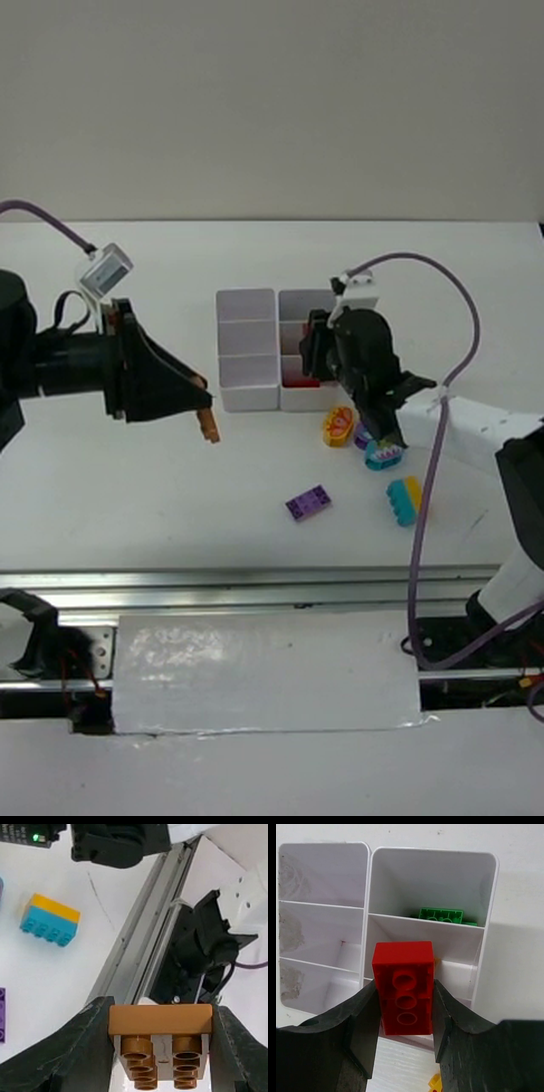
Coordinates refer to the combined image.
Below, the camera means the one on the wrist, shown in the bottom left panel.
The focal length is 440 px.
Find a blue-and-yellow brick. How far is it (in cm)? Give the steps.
Pixel: (50, 919)
Opposite edges: (24, 910), (76, 930)
Apparent size = √((76 - 24)² + (930 - 910)²) = 56 px
Physical size ≈ 6.7 cm
Distance from the camera = focal length × physical size / apparent size = 440 × 6.7 / 56 = 52.6 cm
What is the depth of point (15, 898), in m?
0.565
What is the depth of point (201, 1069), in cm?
15.6
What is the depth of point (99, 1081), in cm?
12.3
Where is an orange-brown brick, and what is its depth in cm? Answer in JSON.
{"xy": [160, 1022], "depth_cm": 13.3}
